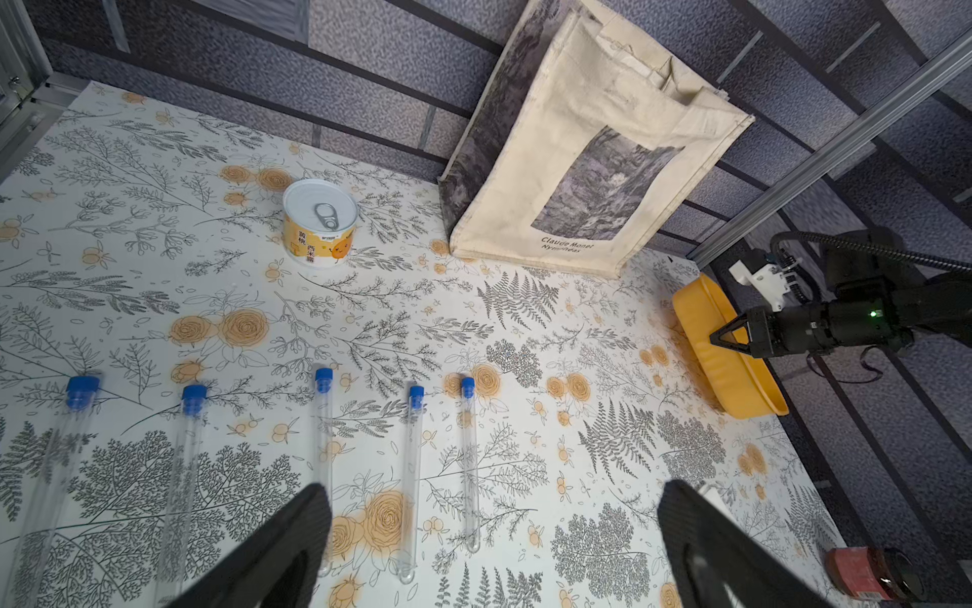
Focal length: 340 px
With the gripper as reference, the test tube at (x=177, y=520) sits to the left.
The photo places the test tube at (x=177, y=520) at a depth of 25.0cm.
Measured left/right from the fingertips, the blue cap at (x=194, y=393) sits 24.6cm left.
For the fingertips to be even with the blue cap at (x=194, y=393), the arm must advance 15.8cm.
